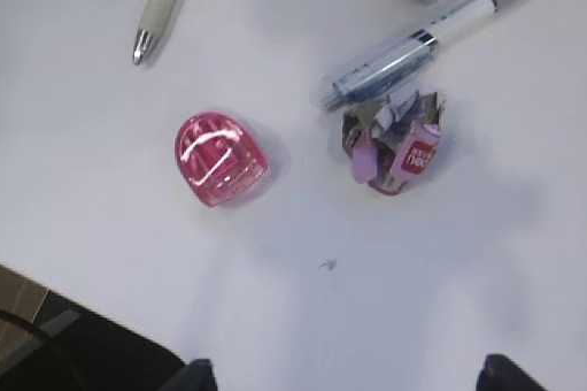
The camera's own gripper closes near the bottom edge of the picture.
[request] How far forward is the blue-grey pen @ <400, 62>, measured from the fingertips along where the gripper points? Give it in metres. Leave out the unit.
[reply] 0.183
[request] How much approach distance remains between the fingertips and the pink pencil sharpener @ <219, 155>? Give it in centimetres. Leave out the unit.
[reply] 16.4
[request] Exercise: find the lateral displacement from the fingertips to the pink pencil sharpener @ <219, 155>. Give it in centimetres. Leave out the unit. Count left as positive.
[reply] +5.5
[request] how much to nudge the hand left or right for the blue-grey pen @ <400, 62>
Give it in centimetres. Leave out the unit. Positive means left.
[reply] -3.1
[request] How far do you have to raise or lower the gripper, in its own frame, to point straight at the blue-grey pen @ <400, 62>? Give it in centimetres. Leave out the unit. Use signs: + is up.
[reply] +4.5
